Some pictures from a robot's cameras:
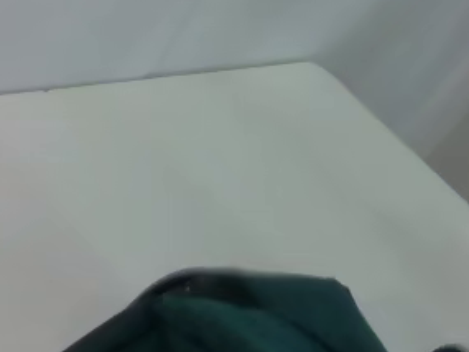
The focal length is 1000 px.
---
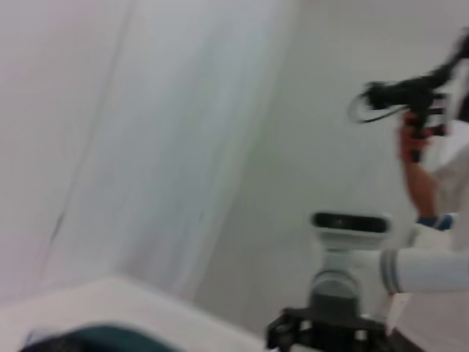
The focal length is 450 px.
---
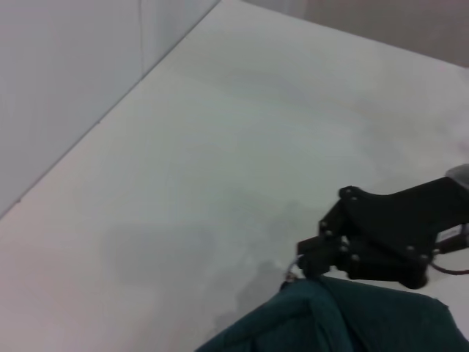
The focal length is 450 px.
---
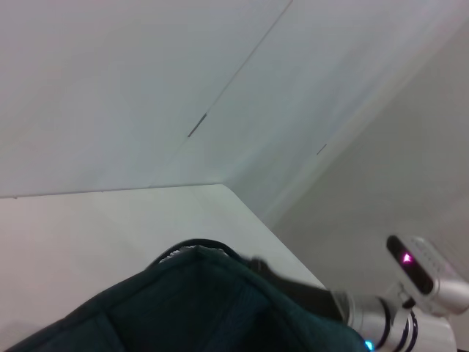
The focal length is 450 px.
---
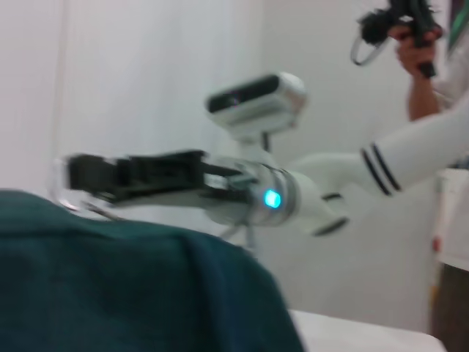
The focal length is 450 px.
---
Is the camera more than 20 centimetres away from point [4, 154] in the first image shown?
yes
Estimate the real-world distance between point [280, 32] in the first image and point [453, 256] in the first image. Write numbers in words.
twenty-two centimetres
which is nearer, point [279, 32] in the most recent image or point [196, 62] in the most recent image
point [196, 62] in the most recent image
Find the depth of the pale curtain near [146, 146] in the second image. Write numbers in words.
eighty-eight centimetres
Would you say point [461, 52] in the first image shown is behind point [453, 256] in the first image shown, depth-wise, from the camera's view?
yes
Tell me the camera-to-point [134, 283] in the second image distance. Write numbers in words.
ninety-four centimetres
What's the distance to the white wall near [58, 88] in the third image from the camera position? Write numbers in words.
forty-two centimetres
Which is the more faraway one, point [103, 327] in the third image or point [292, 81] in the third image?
point [292, 81] in the third image
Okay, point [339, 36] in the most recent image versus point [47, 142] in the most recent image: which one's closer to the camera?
point [47, 142] in the most recent image
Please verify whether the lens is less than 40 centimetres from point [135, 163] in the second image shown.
no
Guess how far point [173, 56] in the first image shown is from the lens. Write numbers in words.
sixty-seven centimetres
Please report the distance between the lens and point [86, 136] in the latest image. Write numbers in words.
seventy-two centimetres
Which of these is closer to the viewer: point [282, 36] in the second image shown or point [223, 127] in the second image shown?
point [223, 127] in the second image shown
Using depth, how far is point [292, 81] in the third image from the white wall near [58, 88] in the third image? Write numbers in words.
thirty-one centimetres
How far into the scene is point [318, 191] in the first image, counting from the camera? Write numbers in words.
seventy centimetres
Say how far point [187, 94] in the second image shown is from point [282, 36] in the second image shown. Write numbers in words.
eighty-two centimetres
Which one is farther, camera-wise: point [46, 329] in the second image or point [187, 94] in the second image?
point [187, 94] in the second image
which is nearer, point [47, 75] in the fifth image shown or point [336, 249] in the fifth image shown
point [47, 75] in the fifth image shown
